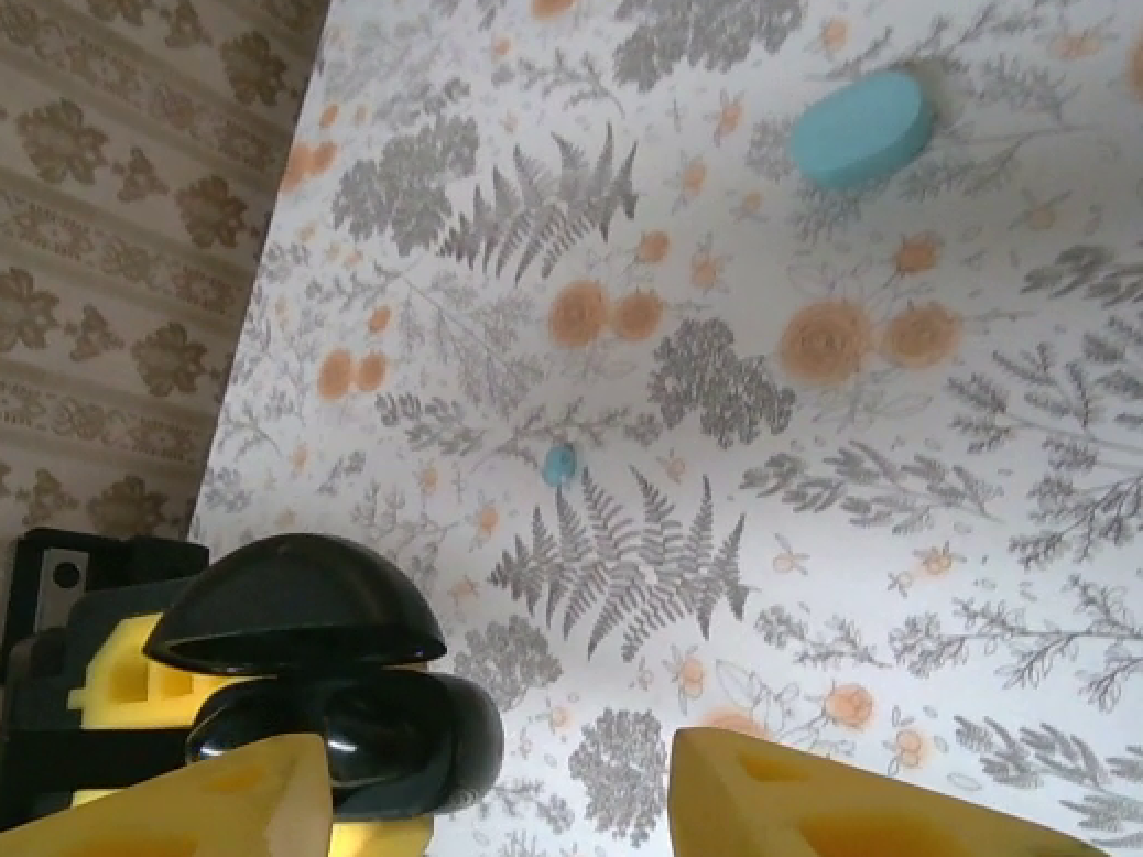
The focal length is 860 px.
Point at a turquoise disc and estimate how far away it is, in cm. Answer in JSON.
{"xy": [862, 128], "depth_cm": 38.5}
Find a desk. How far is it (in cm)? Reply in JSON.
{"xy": [1011, 576], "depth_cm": 33.1}
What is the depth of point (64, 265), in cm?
70.0
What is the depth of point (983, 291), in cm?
35.9
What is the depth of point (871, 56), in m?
0.41
